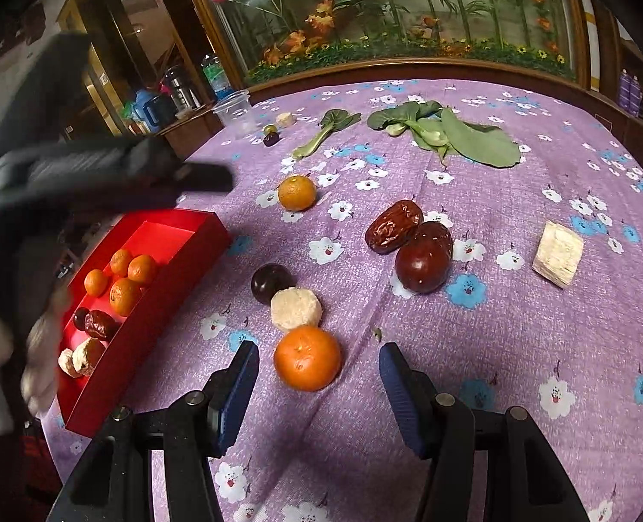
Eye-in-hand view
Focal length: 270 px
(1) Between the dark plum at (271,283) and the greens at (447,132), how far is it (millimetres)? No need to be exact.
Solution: 247 millimetres
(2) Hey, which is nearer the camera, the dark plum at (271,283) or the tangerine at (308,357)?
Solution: the tangerine
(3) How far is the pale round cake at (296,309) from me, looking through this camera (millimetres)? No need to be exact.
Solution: 146 millimetres
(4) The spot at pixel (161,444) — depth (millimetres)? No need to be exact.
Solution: 56 millimetres
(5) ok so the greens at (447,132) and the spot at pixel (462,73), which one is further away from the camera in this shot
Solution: the spot at pixel (462,73)
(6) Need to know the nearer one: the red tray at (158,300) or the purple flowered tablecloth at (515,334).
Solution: the purple flowered tablecloth
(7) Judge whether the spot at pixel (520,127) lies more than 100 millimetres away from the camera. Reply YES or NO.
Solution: YES
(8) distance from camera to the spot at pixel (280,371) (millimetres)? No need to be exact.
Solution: 121 millimetres
